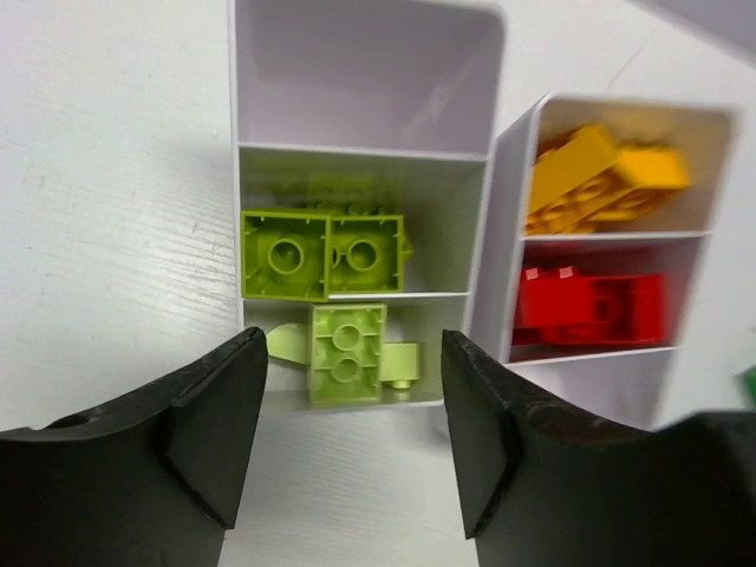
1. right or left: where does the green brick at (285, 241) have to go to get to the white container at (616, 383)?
right
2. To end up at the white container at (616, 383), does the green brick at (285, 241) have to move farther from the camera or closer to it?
farther
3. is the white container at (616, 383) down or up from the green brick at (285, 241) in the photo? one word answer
down
